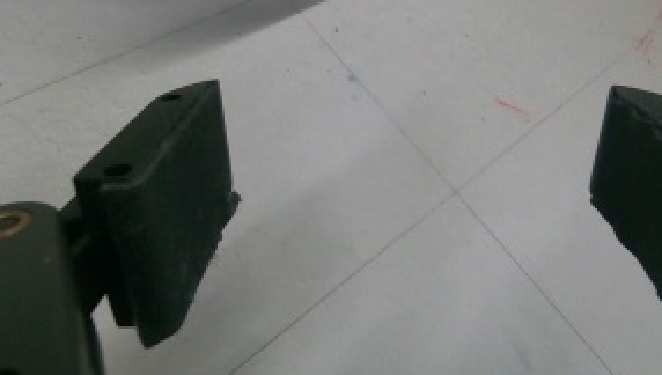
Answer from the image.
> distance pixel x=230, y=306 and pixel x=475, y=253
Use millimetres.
Roughly 71 mm.
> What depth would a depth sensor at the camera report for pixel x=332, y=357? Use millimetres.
Looks like 130 mm.
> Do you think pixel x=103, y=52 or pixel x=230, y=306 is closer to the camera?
The closer one is pixel x=230, y=306.
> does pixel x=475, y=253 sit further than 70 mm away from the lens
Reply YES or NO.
YES
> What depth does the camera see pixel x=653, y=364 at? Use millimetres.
Close to 142 mm.
